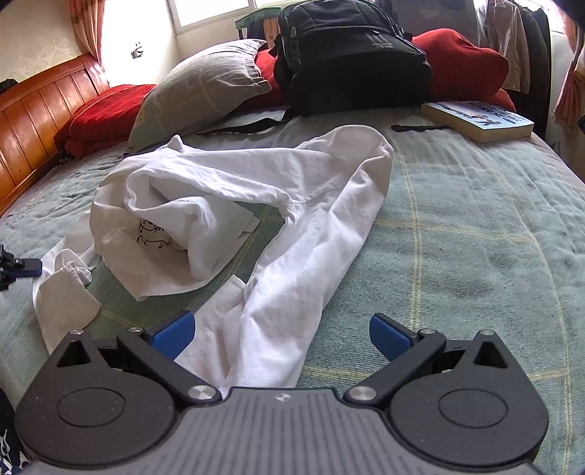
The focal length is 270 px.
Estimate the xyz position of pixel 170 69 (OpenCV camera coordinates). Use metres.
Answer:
(-1.038, -1.680, 1.950)

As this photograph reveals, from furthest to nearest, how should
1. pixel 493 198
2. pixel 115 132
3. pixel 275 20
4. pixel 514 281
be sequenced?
1. pixel 275 20
2. pixel 115 132
3. pixel 493 198
4. pixel 514 281

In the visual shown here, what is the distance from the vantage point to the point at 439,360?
0.077 meters

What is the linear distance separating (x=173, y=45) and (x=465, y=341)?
2925 millimetres

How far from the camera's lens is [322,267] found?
0.184 meters

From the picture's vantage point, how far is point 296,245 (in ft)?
0.764

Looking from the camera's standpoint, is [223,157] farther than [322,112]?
No

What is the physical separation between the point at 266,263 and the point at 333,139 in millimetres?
197

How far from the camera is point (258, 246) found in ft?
0.845

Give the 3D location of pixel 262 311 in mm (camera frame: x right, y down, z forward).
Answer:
(-12, 36, 159)

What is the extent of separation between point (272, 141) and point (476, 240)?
373 mm

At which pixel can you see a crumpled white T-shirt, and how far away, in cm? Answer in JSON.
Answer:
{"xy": [256, 190], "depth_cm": 23.6}

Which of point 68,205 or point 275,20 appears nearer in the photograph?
point 68,205

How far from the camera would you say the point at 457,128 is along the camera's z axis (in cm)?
41.7

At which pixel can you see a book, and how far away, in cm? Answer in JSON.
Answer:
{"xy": [479, 119], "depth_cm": 40.6}

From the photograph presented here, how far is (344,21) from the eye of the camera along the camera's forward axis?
1.427ft

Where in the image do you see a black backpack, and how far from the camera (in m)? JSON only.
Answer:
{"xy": [351, 55], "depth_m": 0.404}

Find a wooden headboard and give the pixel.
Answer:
[33,113]

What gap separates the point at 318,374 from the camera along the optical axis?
0.529 feet

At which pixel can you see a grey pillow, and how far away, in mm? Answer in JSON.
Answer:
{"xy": [201, 88], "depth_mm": 588}

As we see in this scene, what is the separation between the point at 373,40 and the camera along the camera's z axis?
15.89 inches

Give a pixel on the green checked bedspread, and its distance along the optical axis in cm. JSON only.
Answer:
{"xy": [475, 238], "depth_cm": 22.0}

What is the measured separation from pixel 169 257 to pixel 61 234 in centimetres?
35.0
